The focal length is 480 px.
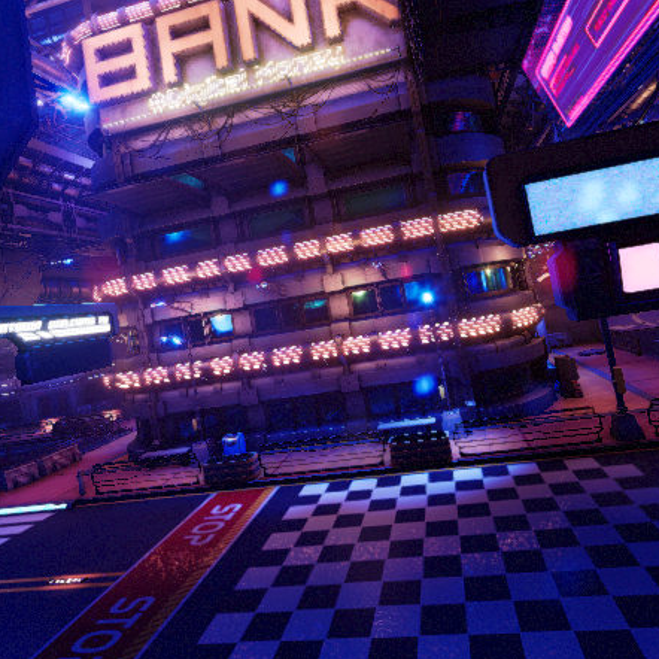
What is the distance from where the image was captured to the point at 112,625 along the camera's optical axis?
1198cm

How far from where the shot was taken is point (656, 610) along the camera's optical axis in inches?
358

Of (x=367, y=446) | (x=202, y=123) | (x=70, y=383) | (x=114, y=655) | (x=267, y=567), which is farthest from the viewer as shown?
(x=70, y=383)

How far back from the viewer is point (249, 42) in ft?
67.7

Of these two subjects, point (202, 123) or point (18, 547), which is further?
point (202, 123)

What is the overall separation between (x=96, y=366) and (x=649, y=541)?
44.5 ft

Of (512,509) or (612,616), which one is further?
(512,509)

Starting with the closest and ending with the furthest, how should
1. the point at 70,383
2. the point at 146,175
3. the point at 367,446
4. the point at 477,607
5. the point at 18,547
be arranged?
the point at 477,607 → the point at 18,547 → the point at 367,446 → the point at 146,175 → the point at 70,383

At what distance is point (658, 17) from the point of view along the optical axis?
10.1 meters

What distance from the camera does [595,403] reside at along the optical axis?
855 inches

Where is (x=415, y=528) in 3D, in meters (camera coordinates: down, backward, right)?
(5.33, -13.81, 2.38)

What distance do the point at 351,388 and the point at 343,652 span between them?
13310mm

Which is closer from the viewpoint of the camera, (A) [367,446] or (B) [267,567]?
(B) [267,567]

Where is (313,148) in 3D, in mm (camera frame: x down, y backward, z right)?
(-7410, -18556, -613)

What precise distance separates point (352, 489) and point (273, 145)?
1610cm

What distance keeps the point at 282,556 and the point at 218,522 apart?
155 inches

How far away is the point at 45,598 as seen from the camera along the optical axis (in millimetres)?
13847

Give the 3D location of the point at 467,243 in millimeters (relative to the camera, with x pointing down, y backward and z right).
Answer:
(-3994, -21133, 6279)

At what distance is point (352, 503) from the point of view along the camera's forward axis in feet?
53.4

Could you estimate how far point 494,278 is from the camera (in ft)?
72.2

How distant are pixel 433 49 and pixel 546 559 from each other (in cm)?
1754

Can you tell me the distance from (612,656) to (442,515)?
612cm

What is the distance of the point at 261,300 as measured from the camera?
23284 millimetres
